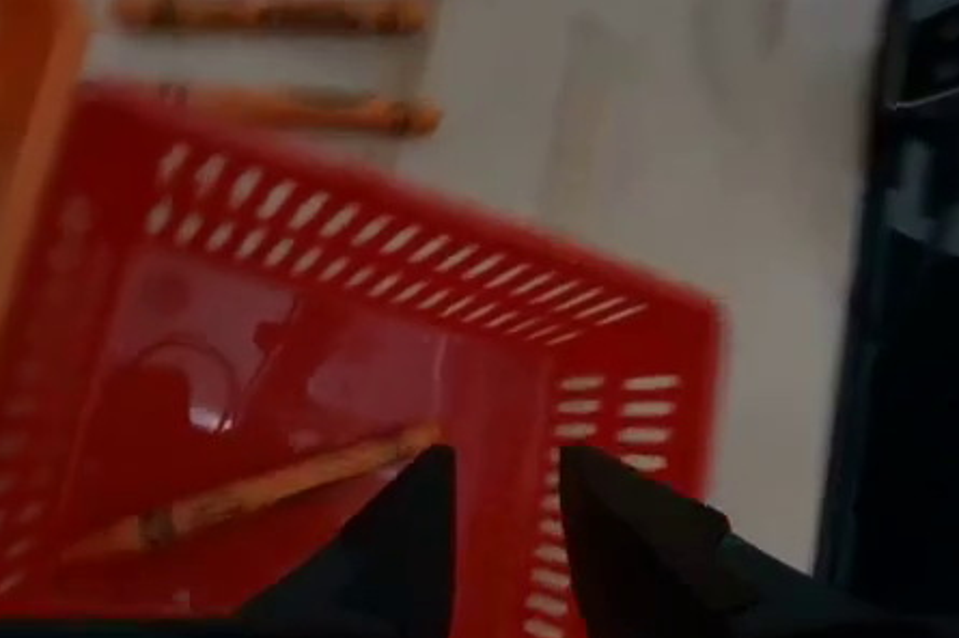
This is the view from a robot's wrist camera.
end effector tip to the orange crayon located at (143, 533) distance - 4.0 inches
the red basket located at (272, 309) separation from fingertips - 3.9 inches
